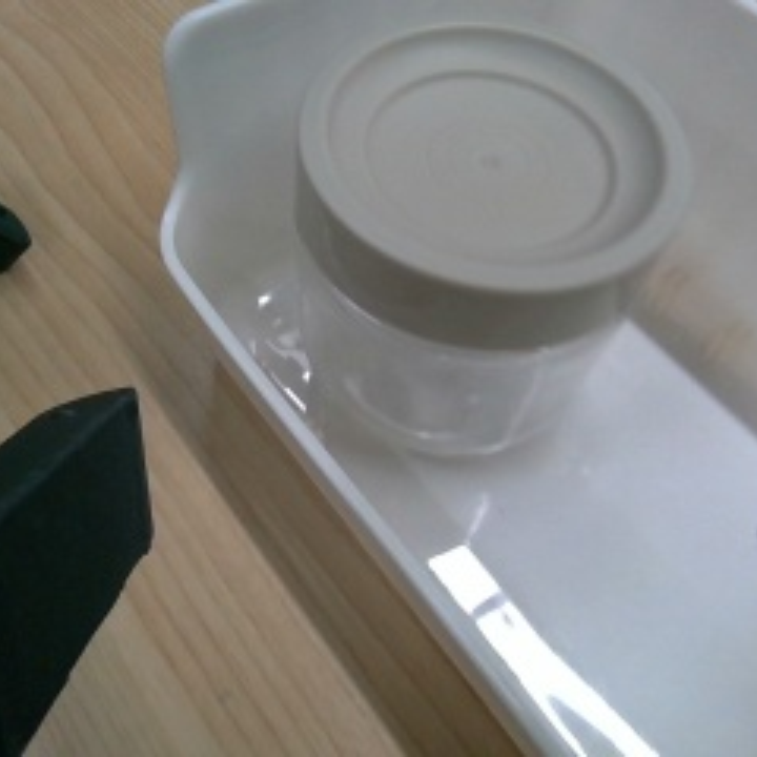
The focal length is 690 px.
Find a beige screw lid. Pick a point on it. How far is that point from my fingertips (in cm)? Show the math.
Where the fingertips would meet: pixel (447, 418), depth ≈ 11.2 cm
Beige screw lid: pixel (493, 184), depth ≈ 13.7 cm
Forward = object depth - fingertip depth = 13.7 - 11.2 = 2.5 cm
Right of the fingertips ≈ 1.1 cm
Down from the fingertips ≈ -4.5 cm
Straight-line distance = √(forward² + right² + down²) = √(2.5² + 1.1² + (-4.5)²) = 5.3 cm
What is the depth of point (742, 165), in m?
0.183
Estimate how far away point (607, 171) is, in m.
0.139
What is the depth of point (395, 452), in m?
0.195
